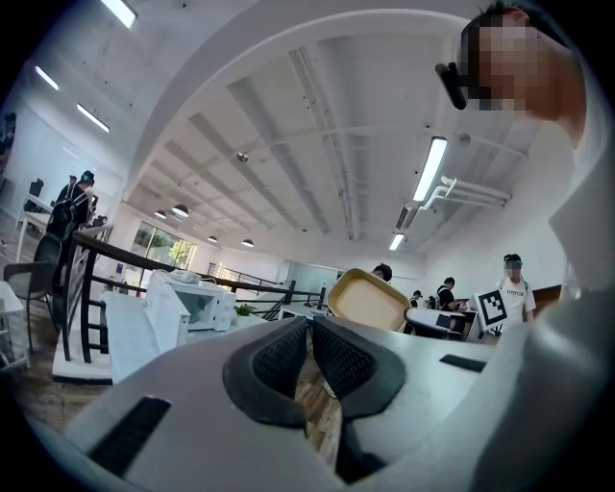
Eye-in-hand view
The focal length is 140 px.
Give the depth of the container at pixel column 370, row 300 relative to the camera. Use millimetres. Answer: Looks like 305 mm.
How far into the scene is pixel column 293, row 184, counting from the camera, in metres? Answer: 3.609 m, roughly.
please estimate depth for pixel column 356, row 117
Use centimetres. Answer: That's 170.9 cm.
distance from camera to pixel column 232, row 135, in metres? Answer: Maybe 2.576 m.
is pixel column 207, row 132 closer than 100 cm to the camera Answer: Nope.
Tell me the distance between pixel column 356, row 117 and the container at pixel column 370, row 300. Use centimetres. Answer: They're about 256.1 cm apart.
